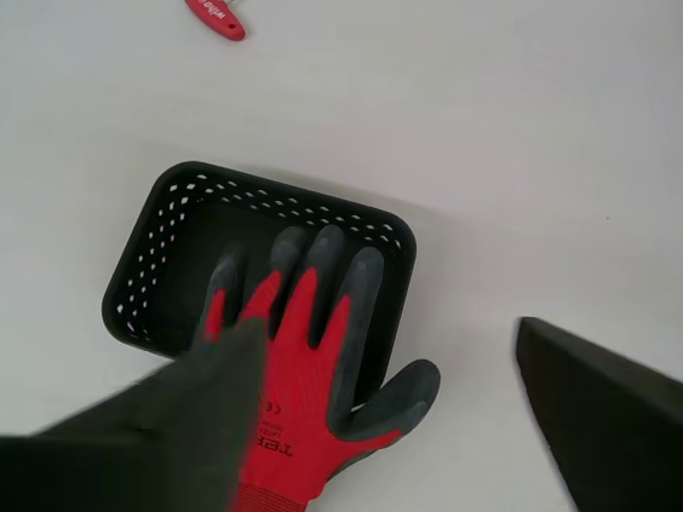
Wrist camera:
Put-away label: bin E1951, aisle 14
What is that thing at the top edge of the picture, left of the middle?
A red tool handle

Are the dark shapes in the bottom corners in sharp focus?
No, they look blurry compared with the rest of the scene.

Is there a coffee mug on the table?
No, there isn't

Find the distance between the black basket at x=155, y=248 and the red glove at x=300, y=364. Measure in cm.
14.4

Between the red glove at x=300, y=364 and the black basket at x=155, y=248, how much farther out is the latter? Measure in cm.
6.6

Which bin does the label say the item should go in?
E1951

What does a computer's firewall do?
Blocks unwanted network traffic

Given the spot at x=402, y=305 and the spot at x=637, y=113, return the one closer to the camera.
spot at x=402, y=305

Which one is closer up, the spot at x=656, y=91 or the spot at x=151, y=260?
spot at x=151, y=260

